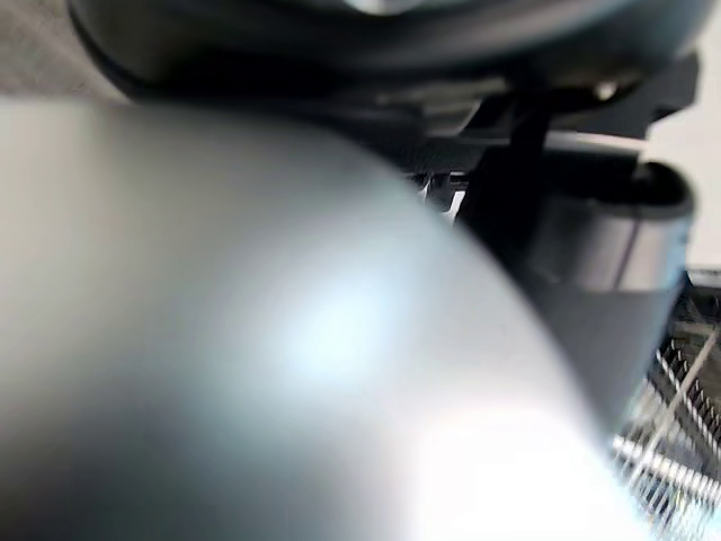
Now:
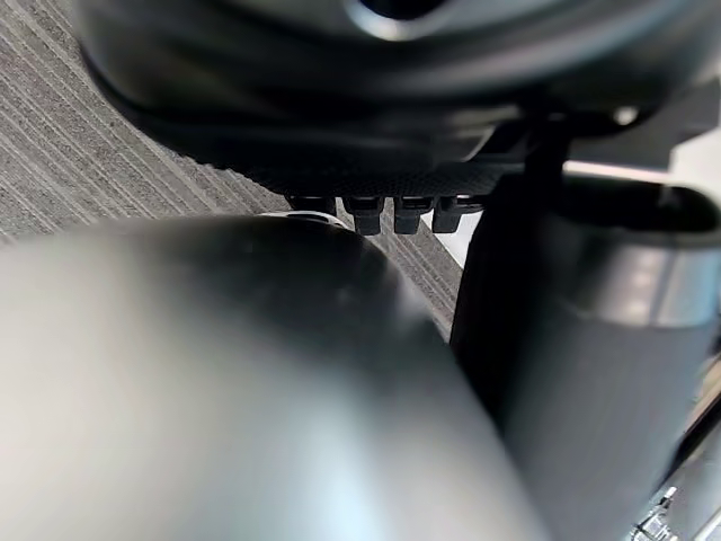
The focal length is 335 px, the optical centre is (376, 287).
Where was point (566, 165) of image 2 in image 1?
moved
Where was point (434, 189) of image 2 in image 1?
on the gripper
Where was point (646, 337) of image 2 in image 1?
moved
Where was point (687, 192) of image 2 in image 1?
on the gripper
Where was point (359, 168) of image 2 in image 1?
moved
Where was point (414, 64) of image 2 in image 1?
on the gripper
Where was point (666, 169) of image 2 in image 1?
moved
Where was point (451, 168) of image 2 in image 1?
on the gripper
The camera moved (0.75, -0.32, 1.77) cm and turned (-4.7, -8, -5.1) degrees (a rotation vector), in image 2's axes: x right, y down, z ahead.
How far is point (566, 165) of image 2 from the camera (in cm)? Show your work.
In image 1: it moved, so can't triangulate
Depth: about 5.0 cm
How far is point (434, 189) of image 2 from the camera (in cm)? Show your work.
In image 1: it moves with the camera, so can't triangulate
Depth: about 8.3 cm
